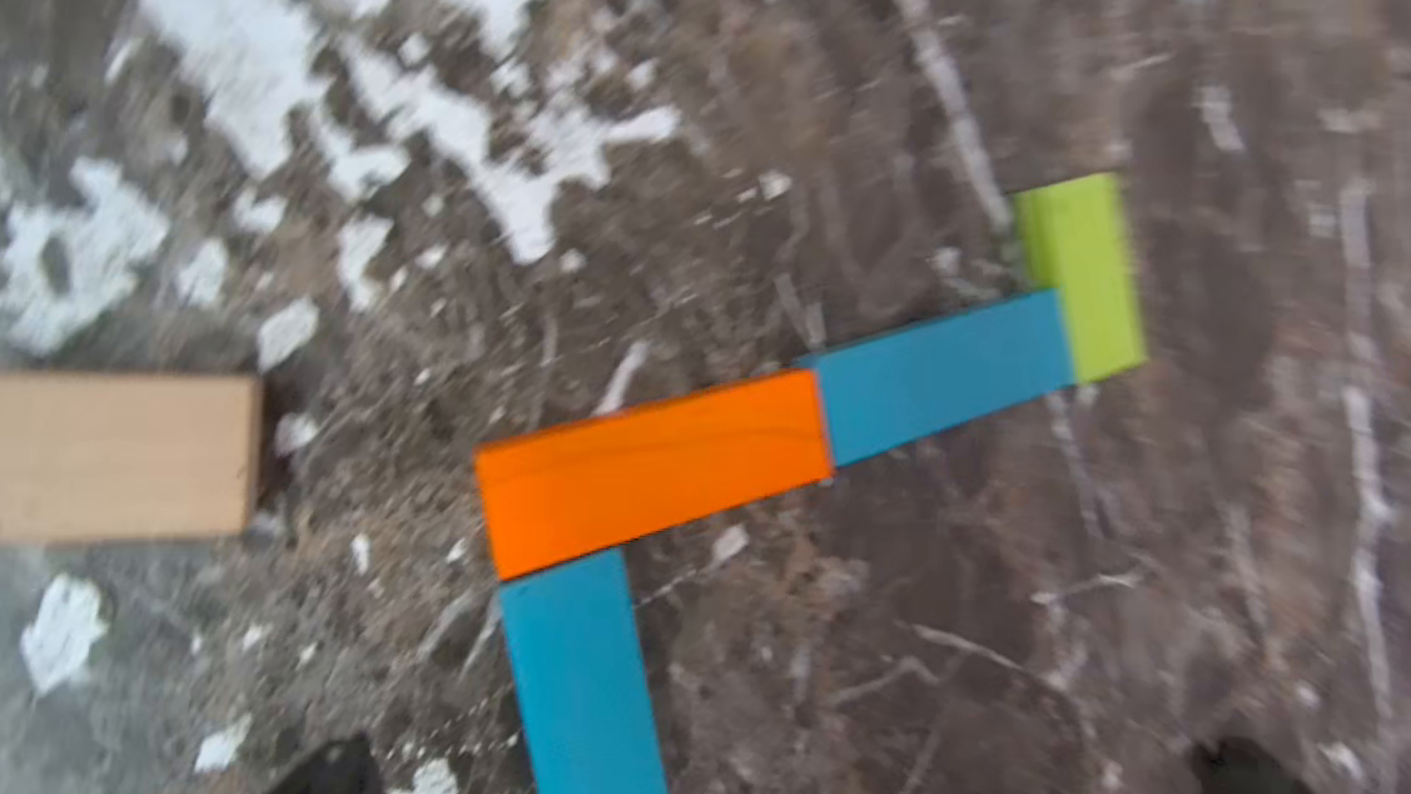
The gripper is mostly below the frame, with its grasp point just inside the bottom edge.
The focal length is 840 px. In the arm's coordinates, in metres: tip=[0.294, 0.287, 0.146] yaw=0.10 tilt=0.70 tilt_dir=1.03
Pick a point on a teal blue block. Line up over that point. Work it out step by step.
Teal blue block: at (569, 629)
Spot straight below the gripper: (563, 571)
Gap right in the image ≈ 0.002 m
Gap up in the image ≈ -0.012 m
Image right, in the arm's axes = (cos(yaw), sin(yaw)) = (cos(0.10), sin(0.10)) = (0.995, 0.100)
Image up, in the arm's axes = (-sin(yaw), cos(yaw)) = (-0.100, 0.995)
Move = gap right × image right + gap up × image up = 0.002 × (0.995, 0.100) + (-0.012) × (-0.100, 0.995) = (0.003, -0.012) m
Goal = tip + move = (0.294, 0.287) + (0.003, -0.012) = (0.297, 0.275) m
Distance to move = √(0.003² + (-0.012)²) = 0.012 m
Lined up before the move (within 0.02 m)? 0.012 < 0.02, so yes
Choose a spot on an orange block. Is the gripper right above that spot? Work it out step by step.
Orange block: at (602, 482)
Spot straight below the gripper: (563, 571)
Gap right in the image ≈ 0.009 m
Gap up in the image ≈ 0.019 m
Image right, in the arm's axes = (cos(yaw), sin(yaw)) = (cos(0.10), sin(0.10)) = (0.995, 0.100)
Image up, in the arm's axes = (-sin(yaw), cos(yaw)) = (-0.100, 0.995)
Move = gap right × image right + gap up × image up = 0.009 × (0.995, 0.100) + 0.019 × (-0.100, 0.995) = (0.007, 0.020) m
Goal = tip + move = (0.294, 0.287) + (0.007, 0.020) = (0.301, 0.307) m
Distance to move = √(0.007² + 0.020²) = 0.021 m
Lined up (within 0.02 m)? 0.021 ≥ 0.02, so no
